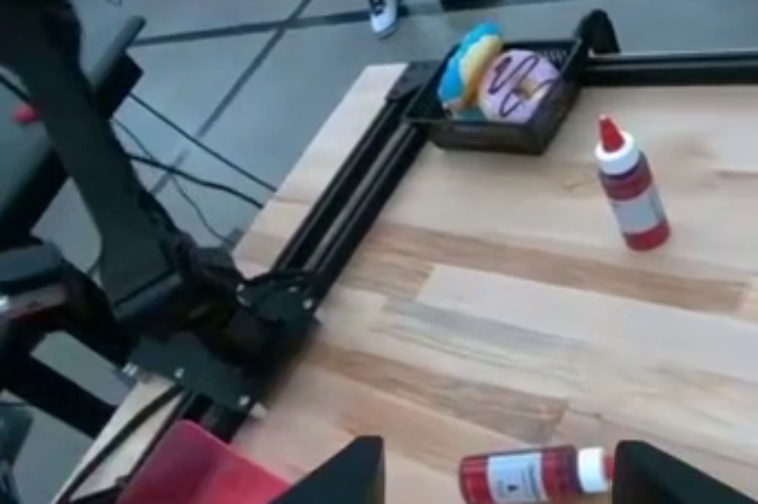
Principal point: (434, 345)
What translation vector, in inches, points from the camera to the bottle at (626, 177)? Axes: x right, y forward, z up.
(5.3, 19.8, 4.6)
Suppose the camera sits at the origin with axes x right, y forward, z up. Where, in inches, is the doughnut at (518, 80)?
(3.0, 26.0, 9.6)
